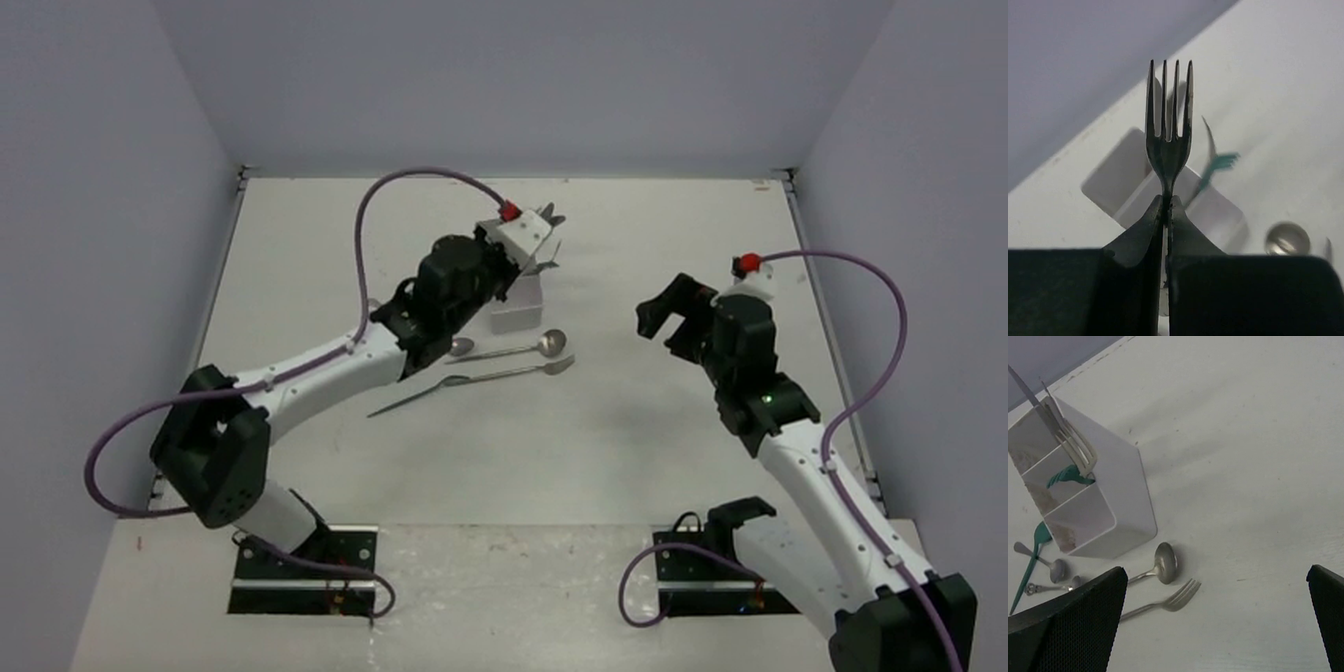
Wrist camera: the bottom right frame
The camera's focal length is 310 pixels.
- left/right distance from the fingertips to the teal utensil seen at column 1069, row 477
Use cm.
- 17.3cm to the left
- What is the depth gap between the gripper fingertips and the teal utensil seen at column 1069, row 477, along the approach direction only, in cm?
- about 18.9cm
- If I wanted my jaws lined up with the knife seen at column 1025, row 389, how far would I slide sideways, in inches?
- 6.8in to the left
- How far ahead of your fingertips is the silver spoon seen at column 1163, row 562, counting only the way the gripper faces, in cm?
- about 11.5cm
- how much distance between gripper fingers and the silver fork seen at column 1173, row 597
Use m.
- about 0.229m
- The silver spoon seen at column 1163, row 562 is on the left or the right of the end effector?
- left
